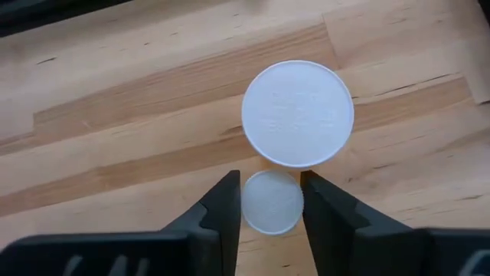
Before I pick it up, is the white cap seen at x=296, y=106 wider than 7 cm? No
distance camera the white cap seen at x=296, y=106 The depth of the white cap seen at x=296, y=106 is 10.3 cm.
